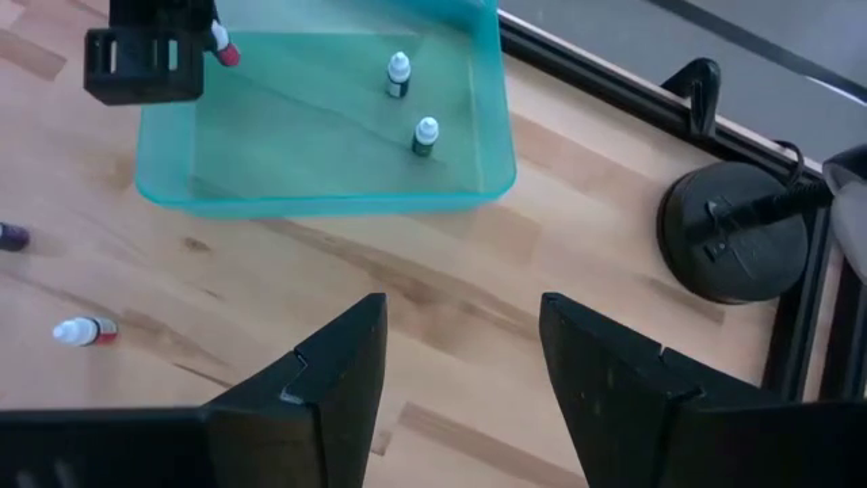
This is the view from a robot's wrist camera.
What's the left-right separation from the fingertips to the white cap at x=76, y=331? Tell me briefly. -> Estimate: 9.4 inches left.
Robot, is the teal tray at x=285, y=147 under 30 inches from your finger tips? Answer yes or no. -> yes
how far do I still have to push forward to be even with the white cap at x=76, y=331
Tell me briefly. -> I'd say 5.7 inches.
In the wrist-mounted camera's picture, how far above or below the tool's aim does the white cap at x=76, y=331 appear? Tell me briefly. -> 3.8 inches down relative to the gripper axis.
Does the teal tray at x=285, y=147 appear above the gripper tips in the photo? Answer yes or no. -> Yes.
